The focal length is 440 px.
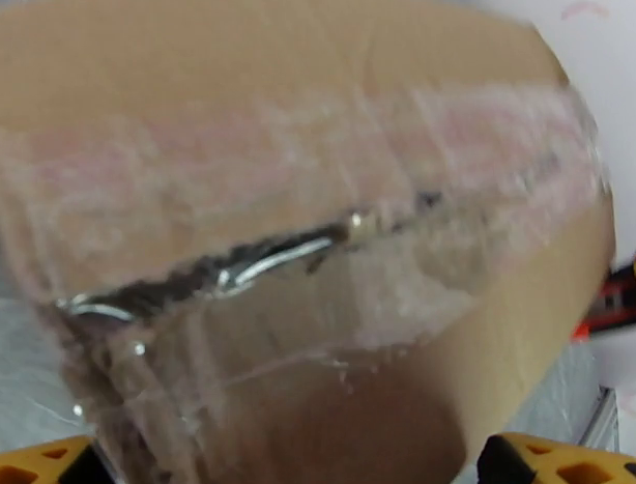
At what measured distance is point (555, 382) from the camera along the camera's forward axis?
43.0 cm

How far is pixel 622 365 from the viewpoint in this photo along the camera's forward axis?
54.6cm

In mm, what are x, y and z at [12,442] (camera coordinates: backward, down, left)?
(-159, 101, 153)

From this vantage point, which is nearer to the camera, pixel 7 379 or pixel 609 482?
pixel 609 482

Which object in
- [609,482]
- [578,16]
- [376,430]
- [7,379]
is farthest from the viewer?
[578,16]

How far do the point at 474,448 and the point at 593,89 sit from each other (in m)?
0.57

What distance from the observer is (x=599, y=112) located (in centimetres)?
48.3

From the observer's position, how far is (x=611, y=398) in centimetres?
54.8

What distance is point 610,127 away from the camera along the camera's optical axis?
18.77 inches

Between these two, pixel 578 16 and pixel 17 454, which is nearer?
pixel 17 454

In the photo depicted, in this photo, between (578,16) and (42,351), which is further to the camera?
(578,16)

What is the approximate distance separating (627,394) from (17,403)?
793 millimetres

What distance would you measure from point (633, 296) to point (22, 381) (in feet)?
1.01

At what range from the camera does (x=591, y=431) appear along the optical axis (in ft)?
1.62

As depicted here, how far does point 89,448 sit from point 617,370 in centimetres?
74.1

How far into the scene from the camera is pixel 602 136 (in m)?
0.49

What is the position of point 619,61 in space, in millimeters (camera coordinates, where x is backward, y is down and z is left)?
(-432, -244, -411)

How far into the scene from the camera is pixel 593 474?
66 mm

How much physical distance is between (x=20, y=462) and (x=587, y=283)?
0.21 m

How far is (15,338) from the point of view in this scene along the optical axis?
0.568 feet

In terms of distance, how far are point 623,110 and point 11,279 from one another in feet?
2.18

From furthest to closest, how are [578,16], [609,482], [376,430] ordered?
1. [578,16]
2. [376,430]
3. [609,482]

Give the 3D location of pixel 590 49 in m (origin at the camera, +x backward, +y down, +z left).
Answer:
(-0.457, -0.265, -0.378)
